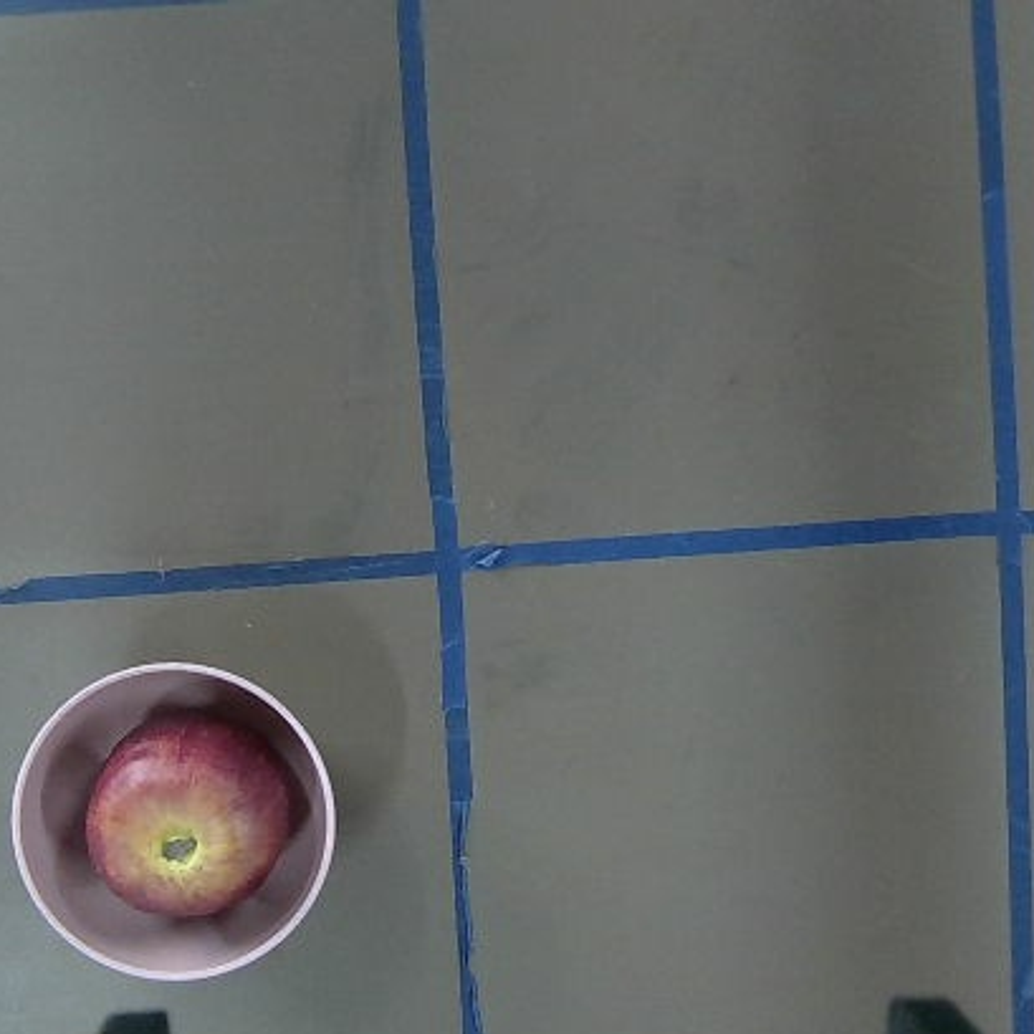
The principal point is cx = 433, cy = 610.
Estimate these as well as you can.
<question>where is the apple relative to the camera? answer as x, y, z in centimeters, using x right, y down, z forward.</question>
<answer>(-8.7, 7.1, 42.3)</answer>
